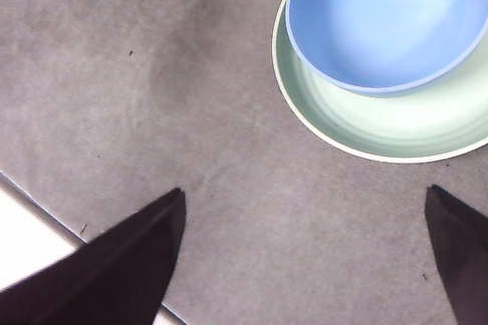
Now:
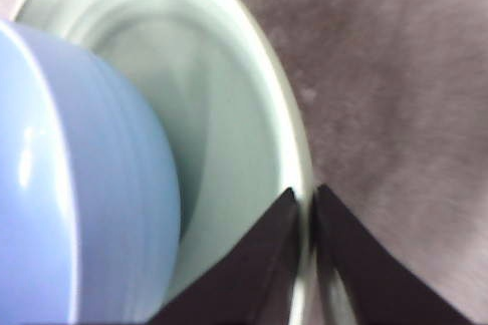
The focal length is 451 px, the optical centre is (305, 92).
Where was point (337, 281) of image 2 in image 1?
on the gripper
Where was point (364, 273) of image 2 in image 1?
on the gripper
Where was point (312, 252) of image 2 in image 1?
on the gripper
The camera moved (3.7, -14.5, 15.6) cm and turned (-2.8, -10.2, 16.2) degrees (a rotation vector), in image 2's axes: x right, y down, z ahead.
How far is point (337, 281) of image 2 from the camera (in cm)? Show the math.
Match in image 1: it moves with the camera, so can't triangulate
Depth: about 8.7 cm
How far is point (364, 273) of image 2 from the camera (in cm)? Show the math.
Match in image 1: it moves with the camera, so can't triangulate
Depth: about 7.9 cm
